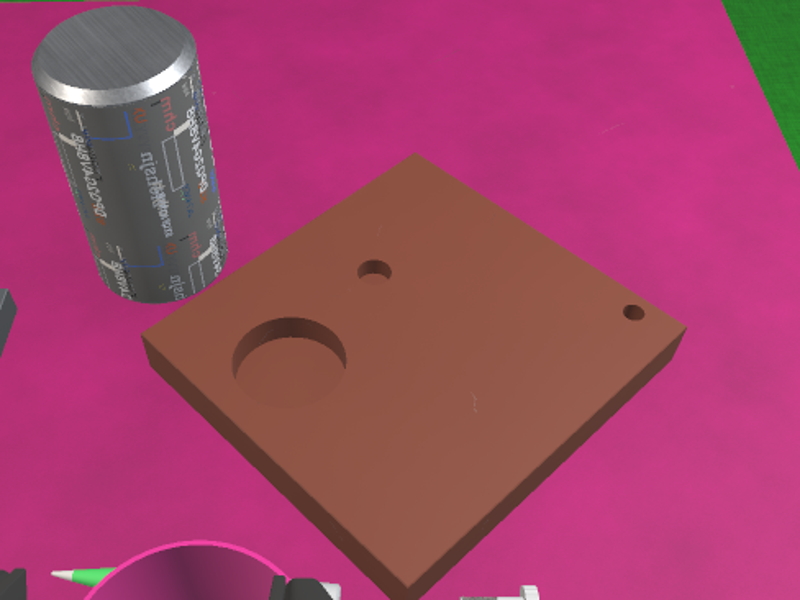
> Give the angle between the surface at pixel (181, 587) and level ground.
90°
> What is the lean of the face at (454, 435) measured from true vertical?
90°
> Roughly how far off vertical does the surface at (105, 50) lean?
90°
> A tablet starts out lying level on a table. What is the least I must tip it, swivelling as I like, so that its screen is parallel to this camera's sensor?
42°
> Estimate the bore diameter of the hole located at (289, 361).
5 cm
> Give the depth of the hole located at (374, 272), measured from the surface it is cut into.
1 cm
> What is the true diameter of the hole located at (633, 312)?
1 cm
